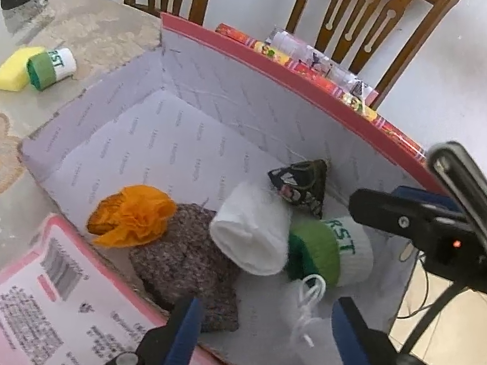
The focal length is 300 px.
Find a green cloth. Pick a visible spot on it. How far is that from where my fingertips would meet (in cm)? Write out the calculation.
Where the fingertips would meet: pixel (263, 303), depth ≈ 13.1 cm
Green cloth: pixel (313, 252), depth ≈ 19.1 cm
Ahead = object depth − fingertip depth = 19.1 − 13.1 = 6.0 cm
Right of the fingertips ≈ 3.2 cm
Down from the fingertips ≈ -1.7 cm
Straight-line distance = √(ahead² + right² + down²) = √(6.0² + 3.2² + (-1.7)²) = 7.0 cm
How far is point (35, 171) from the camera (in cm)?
19.5
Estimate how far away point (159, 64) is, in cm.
25.3
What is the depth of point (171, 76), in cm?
26.4
